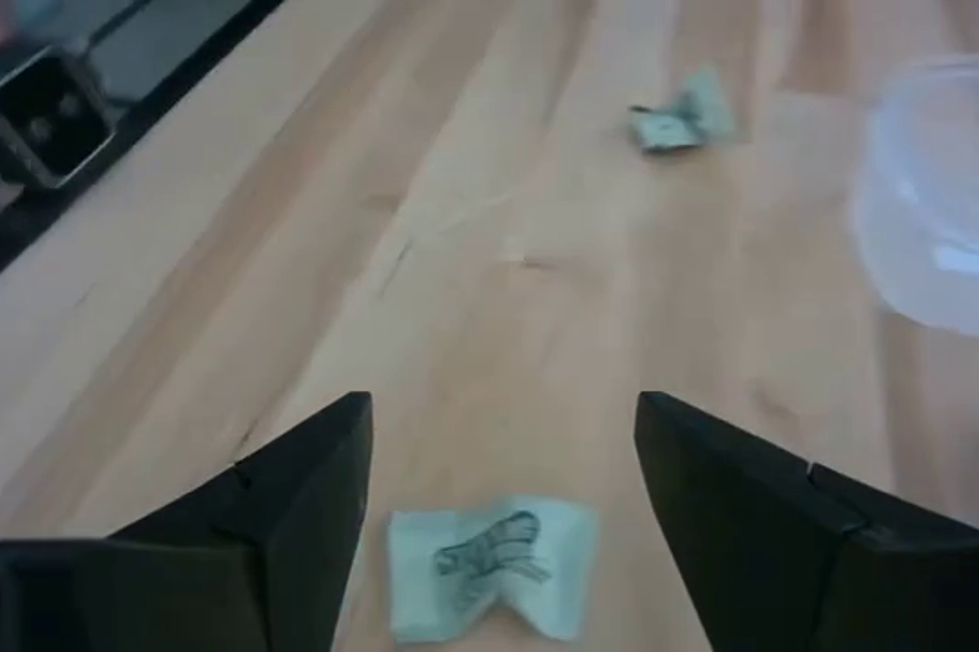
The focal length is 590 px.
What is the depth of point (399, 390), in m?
0.190
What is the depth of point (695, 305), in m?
0.204
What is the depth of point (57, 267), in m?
0.232
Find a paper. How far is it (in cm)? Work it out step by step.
Pixel: (504, 553)
Edges: (391, 571), (590, 566)
Size in pixels = sqrt((590 - 391)^2 + (571 - 566)^2) = 199 px
True size ≈ 5.3 cm
Distance from the camera = focal length * true size / size in pixels = 590 * 5.3 / 199 = 15.7 cm
